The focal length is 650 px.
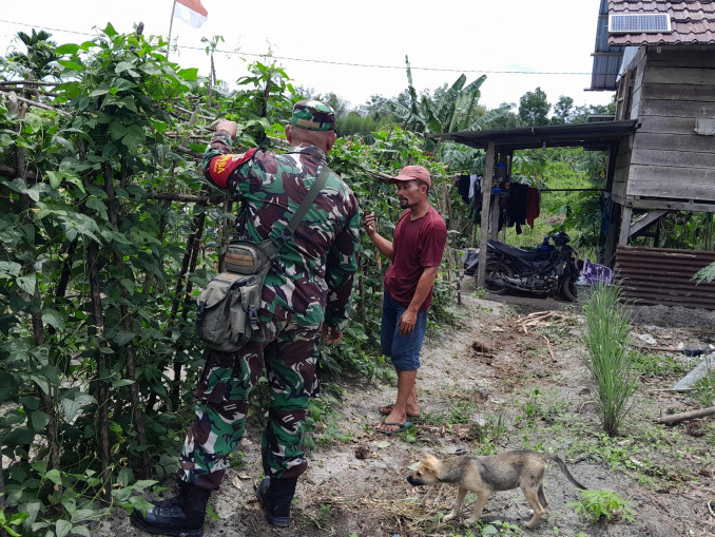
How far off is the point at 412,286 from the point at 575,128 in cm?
758

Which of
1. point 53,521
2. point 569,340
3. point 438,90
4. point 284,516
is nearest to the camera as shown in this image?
point 53,521

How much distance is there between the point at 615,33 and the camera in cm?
1015

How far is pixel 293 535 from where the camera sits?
3500 mm

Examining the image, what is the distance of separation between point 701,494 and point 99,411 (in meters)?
3.73

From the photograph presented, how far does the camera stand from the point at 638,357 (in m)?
7.40

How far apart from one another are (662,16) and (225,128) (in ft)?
32.0

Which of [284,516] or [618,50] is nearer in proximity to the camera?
[284,516]

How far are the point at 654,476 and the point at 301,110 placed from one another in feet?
11.2

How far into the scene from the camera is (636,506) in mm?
3982

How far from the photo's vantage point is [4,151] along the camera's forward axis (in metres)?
2.55

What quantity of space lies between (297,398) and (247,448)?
1.04m

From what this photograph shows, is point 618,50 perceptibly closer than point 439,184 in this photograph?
No

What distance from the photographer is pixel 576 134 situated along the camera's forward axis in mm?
11699

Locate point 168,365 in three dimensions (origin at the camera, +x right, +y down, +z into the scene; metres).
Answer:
(-1.11, 0.57, 3.76)

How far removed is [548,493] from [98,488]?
2701 millimetres

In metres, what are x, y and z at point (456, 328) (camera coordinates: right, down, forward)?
(1.38, 0.84, 9.15)

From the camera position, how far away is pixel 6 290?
260 cm

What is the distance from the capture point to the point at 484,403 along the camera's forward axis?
6.18 metres

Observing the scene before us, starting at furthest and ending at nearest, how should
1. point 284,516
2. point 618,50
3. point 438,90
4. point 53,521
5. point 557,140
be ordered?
1. point 438,90
2. point 618,50
3. point 557,140
4. point 284,516
5. point 53,521

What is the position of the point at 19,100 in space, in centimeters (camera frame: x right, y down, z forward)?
(-139, -69, 260)

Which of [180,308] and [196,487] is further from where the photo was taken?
[180,308]

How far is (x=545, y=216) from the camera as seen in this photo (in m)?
26.3
